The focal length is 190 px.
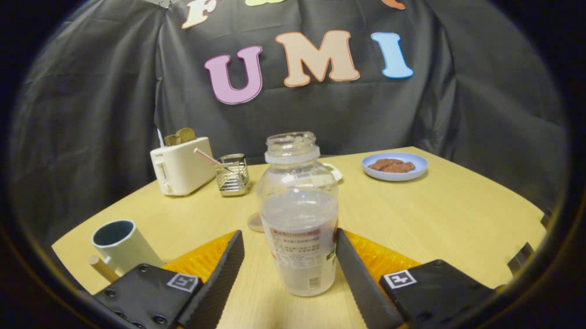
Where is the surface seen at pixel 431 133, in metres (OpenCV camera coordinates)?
(0.663, -0.162, 0.728)

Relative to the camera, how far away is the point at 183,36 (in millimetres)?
720

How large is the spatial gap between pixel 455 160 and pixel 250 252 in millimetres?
1059

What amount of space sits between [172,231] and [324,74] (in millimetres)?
817

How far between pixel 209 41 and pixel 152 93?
0.479 meters

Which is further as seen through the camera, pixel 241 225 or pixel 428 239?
pixel 241 225

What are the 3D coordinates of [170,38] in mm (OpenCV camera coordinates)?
(-761, -884, 723)

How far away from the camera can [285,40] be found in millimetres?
687

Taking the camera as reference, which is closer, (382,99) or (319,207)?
(319,207)

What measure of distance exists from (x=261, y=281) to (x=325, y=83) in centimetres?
80.3

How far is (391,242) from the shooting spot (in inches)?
8.75

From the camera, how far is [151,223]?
33.0cm

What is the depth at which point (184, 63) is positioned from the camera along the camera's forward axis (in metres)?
0.778

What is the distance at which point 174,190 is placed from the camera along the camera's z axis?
1.614 feet

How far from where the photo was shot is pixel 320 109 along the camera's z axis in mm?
779

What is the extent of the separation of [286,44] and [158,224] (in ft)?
2.938

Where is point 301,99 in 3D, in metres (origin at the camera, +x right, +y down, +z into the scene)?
(0.038, -0.322, 0.775)

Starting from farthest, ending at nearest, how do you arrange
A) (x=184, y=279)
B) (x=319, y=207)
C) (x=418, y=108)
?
(x=418, y=108) > (x=319, y=207) > (x=184, y=279)

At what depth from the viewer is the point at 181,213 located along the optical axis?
1.245 ft

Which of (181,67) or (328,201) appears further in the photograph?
(181,67)

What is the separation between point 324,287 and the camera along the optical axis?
0.154m

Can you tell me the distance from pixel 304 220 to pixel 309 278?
76 millimetres

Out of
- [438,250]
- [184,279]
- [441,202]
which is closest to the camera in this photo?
[184,279]
